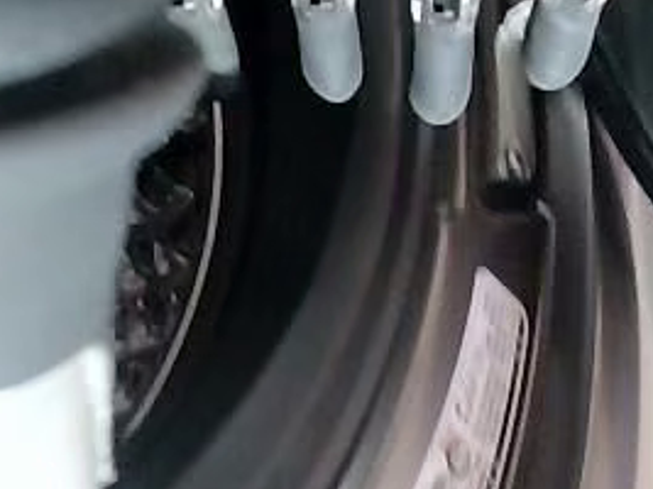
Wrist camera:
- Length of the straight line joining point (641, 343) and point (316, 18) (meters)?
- 0.143 metres.
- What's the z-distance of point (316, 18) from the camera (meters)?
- 0.161 metres.
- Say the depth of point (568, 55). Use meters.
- 0.176 metres.
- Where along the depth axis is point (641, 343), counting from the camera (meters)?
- 0.231 metres.
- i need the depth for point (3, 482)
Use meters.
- 0.072 metres.
